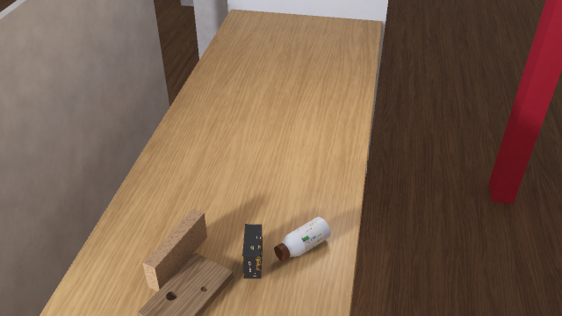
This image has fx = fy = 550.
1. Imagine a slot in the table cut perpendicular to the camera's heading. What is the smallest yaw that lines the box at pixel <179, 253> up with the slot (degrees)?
63°
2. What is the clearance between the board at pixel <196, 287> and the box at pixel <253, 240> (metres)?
0.018 metres
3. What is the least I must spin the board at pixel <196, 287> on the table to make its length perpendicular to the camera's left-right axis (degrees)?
32°
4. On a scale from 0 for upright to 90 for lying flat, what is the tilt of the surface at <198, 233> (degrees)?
0°
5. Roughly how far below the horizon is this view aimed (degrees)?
39°
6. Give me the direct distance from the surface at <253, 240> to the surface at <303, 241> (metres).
0.092 metres
